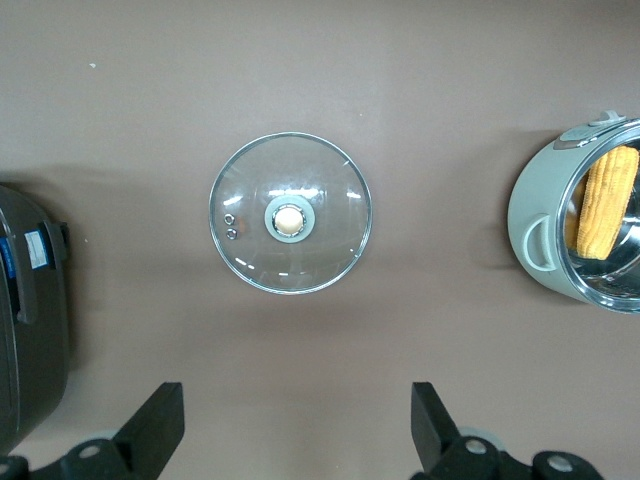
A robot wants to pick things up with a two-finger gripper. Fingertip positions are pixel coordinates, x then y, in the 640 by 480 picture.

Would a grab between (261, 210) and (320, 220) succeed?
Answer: Yes

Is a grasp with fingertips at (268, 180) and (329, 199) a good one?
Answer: No

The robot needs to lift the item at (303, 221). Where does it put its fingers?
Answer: [[260, 208], [319, 228]]

